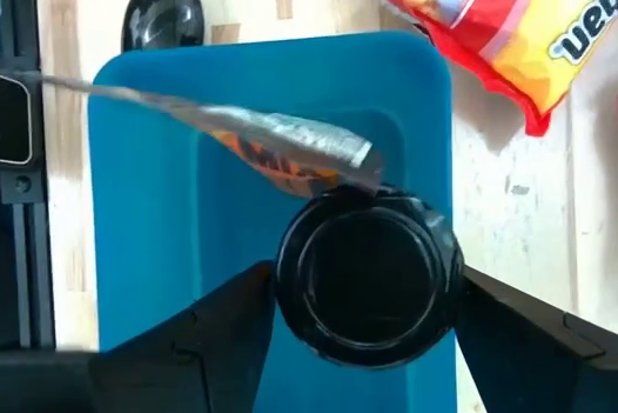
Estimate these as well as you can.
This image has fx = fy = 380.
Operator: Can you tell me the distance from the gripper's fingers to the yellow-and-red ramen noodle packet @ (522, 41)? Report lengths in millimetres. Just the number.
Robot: 116
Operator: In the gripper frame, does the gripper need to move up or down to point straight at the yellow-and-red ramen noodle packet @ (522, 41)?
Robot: up
